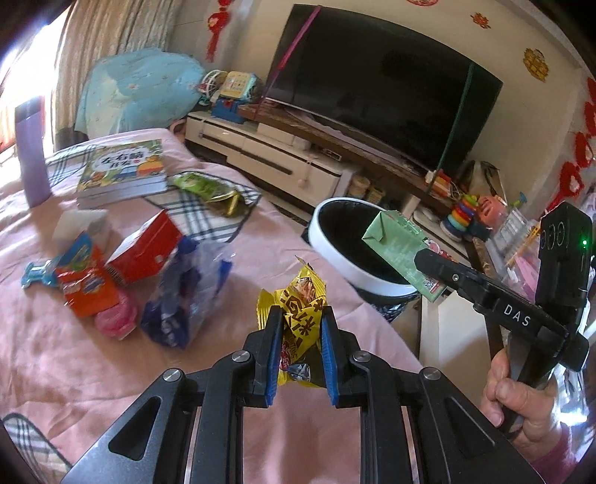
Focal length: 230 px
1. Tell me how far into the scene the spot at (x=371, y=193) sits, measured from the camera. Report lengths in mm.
Looks like 1050 millimeters.
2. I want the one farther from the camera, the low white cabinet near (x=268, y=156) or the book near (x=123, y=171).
It's the low white cabinet.
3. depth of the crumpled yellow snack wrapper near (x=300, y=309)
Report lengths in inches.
That's 4.3 inches.
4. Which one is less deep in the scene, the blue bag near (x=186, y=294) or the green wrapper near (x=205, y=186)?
It's the blue bag.
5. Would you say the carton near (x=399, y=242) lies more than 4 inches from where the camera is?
yes
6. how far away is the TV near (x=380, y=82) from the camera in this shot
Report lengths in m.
Close to 0.832 meters.
